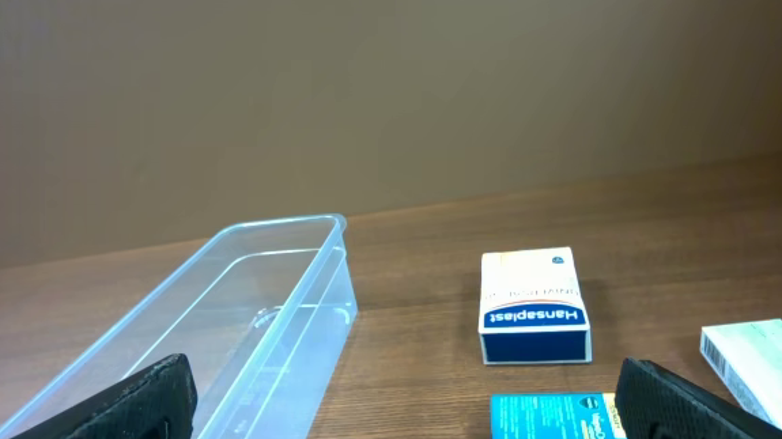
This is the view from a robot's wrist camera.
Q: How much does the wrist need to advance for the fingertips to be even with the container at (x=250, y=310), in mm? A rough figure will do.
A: 291 mm
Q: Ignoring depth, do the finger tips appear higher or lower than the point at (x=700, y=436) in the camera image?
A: higher
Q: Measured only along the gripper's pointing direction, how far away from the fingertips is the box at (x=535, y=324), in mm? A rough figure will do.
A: 188 mm
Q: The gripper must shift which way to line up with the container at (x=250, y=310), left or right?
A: left
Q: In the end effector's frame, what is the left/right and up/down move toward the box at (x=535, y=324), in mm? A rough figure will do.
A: right: 84 mm and down: 134 mm
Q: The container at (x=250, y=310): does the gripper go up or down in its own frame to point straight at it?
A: down
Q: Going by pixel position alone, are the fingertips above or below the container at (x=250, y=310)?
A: below
